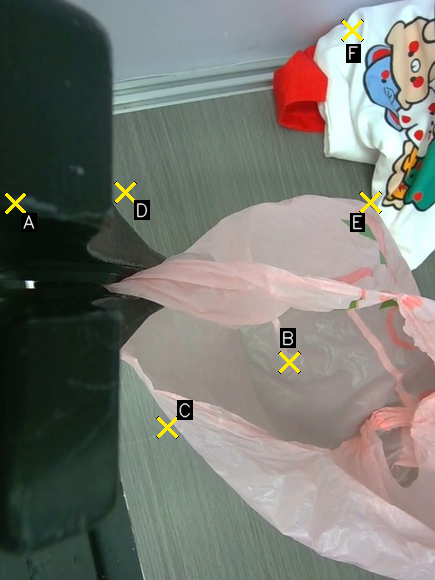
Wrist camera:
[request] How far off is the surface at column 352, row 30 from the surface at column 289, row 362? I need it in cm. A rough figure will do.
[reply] I'd say 39 cm.
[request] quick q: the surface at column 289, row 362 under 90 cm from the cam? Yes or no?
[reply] yes
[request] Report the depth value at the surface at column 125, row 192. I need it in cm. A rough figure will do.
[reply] Somewhere near 40 cm.
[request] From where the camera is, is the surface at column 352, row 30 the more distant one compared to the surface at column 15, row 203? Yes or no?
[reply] yes
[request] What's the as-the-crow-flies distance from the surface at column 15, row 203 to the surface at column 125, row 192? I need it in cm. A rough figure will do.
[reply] About 40 cm apart.
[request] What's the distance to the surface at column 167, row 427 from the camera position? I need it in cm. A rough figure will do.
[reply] About 38 cm.
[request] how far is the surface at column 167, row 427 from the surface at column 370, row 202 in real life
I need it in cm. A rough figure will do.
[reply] The distance is about 36 cm.
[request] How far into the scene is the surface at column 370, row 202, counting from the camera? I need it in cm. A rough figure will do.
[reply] That's 44 cm.
